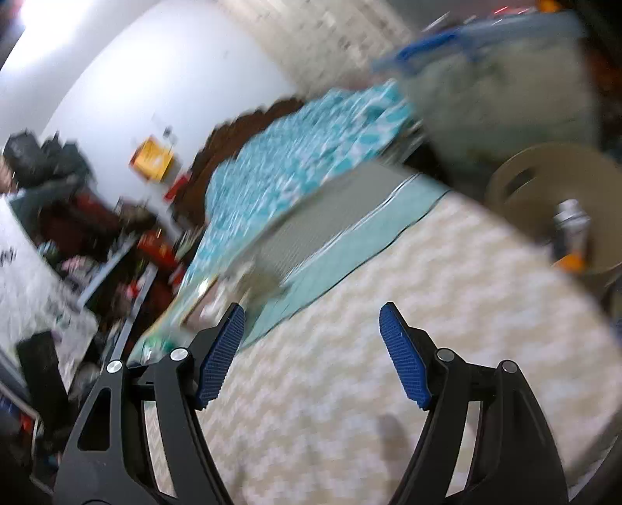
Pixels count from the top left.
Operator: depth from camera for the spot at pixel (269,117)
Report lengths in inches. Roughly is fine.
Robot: 81 in
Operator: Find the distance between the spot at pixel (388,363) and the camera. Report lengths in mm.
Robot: 158 mm
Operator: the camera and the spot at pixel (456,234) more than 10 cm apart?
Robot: yes
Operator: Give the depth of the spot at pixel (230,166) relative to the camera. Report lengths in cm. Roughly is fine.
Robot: 198 cm
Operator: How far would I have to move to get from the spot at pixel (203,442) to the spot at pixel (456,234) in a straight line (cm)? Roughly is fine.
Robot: 23 cm
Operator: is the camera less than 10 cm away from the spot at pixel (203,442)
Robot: yes
